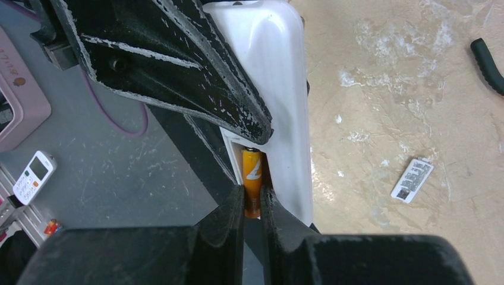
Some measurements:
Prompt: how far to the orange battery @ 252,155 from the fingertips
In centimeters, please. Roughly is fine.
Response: 3

